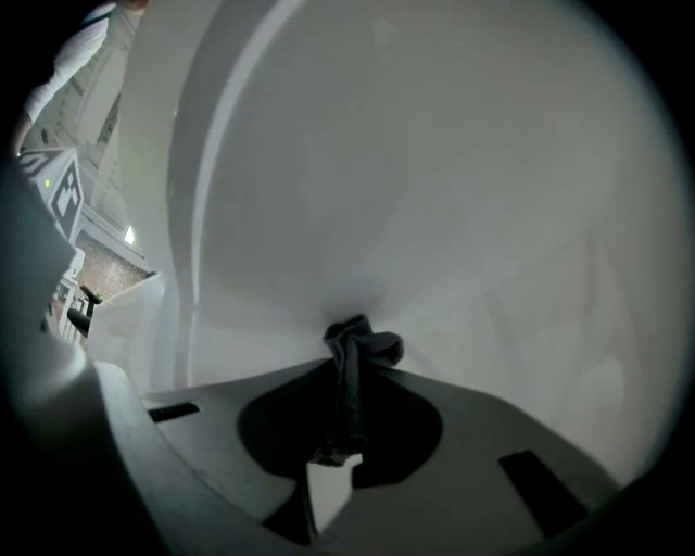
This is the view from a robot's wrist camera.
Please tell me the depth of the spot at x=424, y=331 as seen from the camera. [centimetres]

13.0 centimetres.

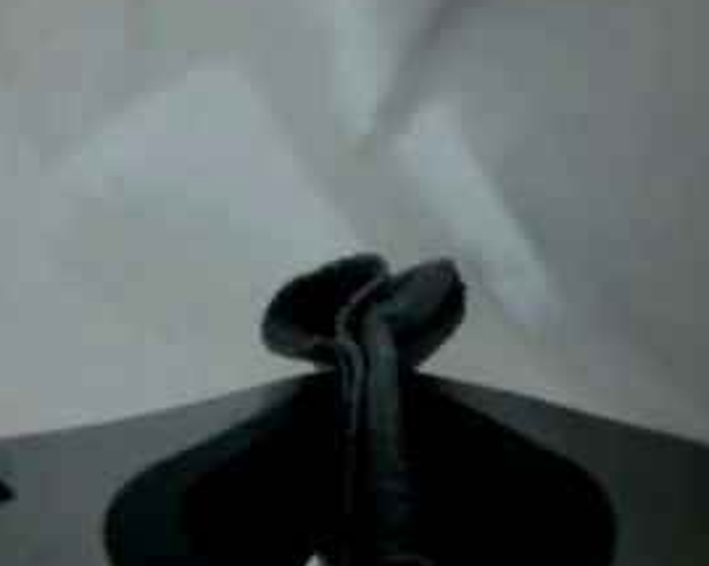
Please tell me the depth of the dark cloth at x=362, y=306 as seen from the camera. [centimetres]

11.0 centimetres.

